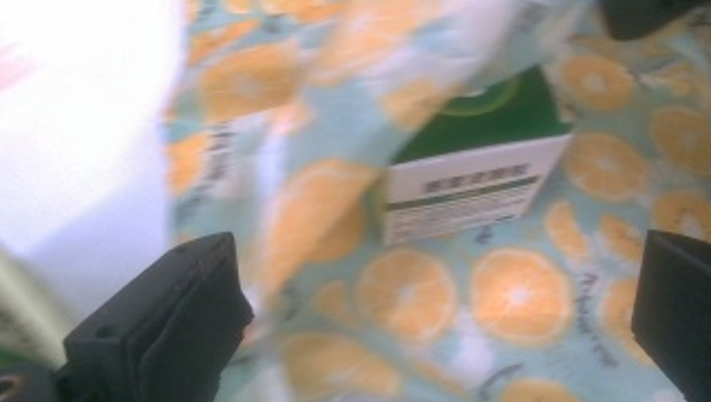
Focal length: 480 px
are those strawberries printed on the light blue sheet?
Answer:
No, the fruit printed on it are oranges.
If I'm looking through this camera, how far away is the point at 535,56? Measure in cm. No need to be exact. Say it as you would aloud.
Answer:
Seventeen centimetres
Please report the distance between the lens and the box located at 473,168. Measure in cm. No need to be exact. Say it as you would aloud.
Answer:
Nineteen centimetres
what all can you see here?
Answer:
A green and white box, a cloth or sheet printed with oranges, a plain white surface on the left, part of something green and white at the lower left, and the dark gripper fingers.
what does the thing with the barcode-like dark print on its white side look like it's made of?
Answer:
It looks like thin cardboard.
